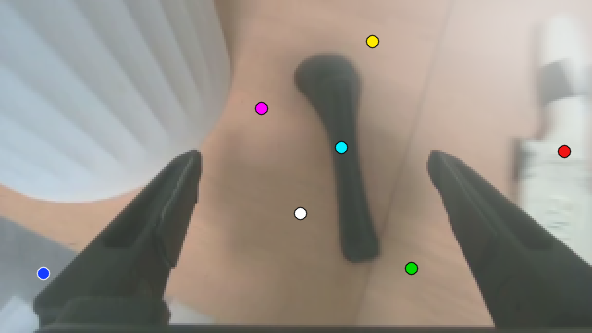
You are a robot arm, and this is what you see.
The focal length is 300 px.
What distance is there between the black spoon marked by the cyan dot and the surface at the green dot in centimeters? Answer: Approx. 7.7 centimeters.
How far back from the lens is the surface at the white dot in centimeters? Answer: Approx. 17.3 centimeters.
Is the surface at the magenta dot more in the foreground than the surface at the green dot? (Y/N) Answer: N.
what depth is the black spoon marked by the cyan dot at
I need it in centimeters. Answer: Approx. 18.0 centimeters.
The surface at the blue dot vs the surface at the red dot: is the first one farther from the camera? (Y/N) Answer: N.
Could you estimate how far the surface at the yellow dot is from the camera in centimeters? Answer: Approx. 23.0 centimeters.
